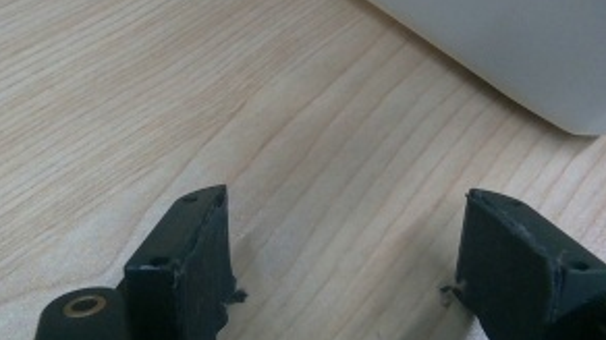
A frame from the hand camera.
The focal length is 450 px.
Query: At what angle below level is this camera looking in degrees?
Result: 59
